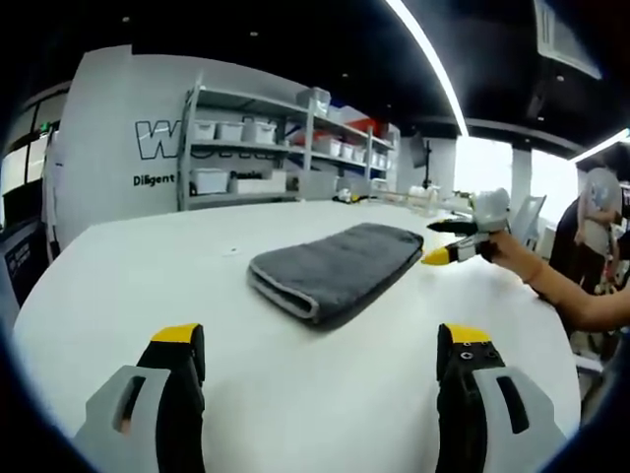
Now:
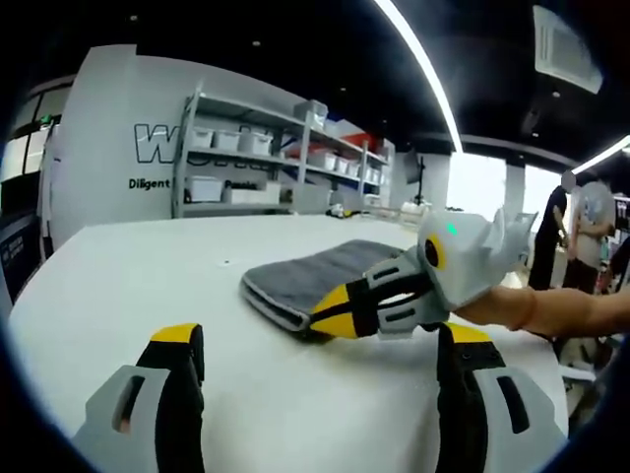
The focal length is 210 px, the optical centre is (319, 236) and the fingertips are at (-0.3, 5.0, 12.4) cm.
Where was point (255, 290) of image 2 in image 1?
[263, 276]
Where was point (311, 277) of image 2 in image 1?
[320, 261]
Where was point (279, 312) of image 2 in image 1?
[287, 298]
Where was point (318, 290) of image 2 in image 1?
[328, 273]
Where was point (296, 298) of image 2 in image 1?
[305, 282]
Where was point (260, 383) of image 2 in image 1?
[267, 372]
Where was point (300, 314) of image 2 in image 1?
[310, 300]
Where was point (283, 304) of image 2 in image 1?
[292, 289]
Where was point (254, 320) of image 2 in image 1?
[262, 307]
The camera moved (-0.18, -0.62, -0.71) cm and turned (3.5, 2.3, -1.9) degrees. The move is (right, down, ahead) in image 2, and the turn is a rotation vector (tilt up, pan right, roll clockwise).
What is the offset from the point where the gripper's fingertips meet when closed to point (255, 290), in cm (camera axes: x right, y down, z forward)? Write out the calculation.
Same point in image 1: (263, 276)
Lens distortion: small
Corrected for the turn = (263, 276) rotated by (-3.5, -2.3, 1.9) degrees = (251, 288)
Shift in x = 251 − 255 = -4 px, too small to triangulate
Depth ≈ 25.0 cm
Right of the camera ≈ -8.1 cm
Down from the camera ≈ 6.8 cm
From the fingertips = (right, down, depth) − fingertips = (-8.1, 6.8, 25.0) − (-0.3, 5.0, 12.4) = (-7.8, 1.8, 12.6) cm
Between the fingers? no
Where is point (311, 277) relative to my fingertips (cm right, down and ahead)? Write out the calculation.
Same point in image 1: (320, 261)
Lens distortion: small
Corrected for the turn = (320, 261) rotated by (-3.5, -2.3, 1.9) degrees = (310, 274)
Shift in y = 274 − 277 = -3 px, too small to triangulate
Depth ≈ 29.6 cm
Right of the camera = (x − centre x) × depth / focal length = (311 − 319) × 29.6 / 210 = -1.1 cm
Down from the camera = (y − centre y) × depth / focal length = (277 − 236) × 29.6 / 210 = 5.8 cm
From the fingertips = (right, down, depth) − fingertips = (-1.1, 5.8, 29.6) − (-0.3, 5.0, 12.4) = (-0.8, 0.8, 17.2) cm
Between the fingers? no
